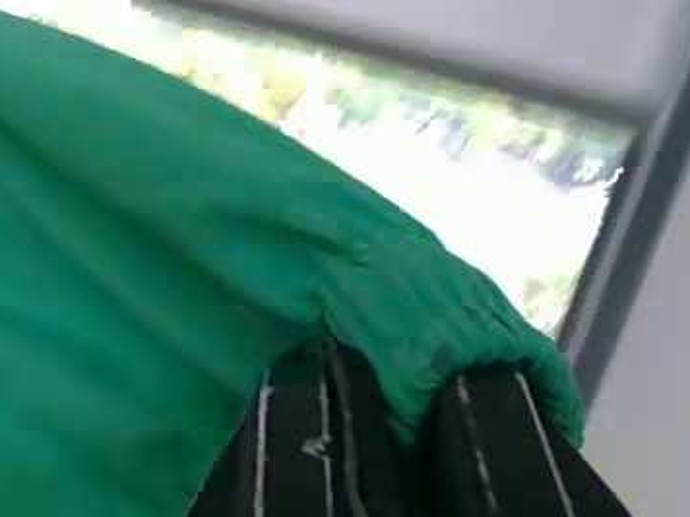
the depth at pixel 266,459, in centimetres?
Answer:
Looks like 6.8 cm.
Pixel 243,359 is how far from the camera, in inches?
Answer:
Approximately 4.0 in.
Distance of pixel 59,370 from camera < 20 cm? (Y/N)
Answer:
Y
